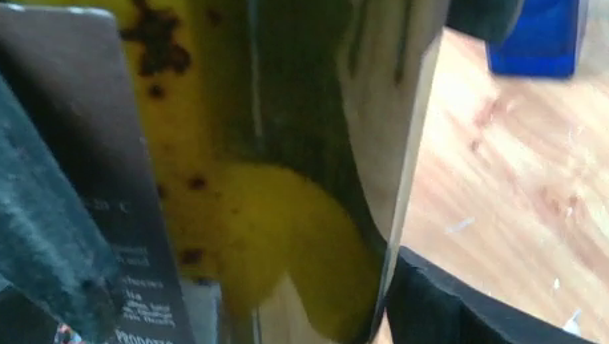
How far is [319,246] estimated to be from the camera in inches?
3.23

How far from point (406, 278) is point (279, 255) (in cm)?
5.9

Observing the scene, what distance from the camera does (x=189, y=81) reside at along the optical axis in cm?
6.2

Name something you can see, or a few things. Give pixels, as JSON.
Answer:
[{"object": "bottle", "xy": [274, 137]}]

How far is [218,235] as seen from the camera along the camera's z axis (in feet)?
0.241

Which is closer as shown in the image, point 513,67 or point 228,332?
point 228,332

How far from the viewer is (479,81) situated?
18.35 inches

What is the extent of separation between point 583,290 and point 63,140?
0.371 m

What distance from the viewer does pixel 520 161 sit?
42.2 cm

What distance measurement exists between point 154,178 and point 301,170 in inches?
0.74

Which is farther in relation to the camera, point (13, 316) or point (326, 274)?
point (13, 316)

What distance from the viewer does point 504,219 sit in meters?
0.404

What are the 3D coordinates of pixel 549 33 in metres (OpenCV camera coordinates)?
(0.166, -0.094, 0.409)

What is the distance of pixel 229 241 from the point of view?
0.075 metres

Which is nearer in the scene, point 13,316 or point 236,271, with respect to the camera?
point 236,271

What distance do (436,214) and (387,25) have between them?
36.2 centimetres

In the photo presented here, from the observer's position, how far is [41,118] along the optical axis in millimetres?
58

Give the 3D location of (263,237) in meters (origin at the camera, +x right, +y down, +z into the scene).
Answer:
(-0.006, 0.009, 0.076)
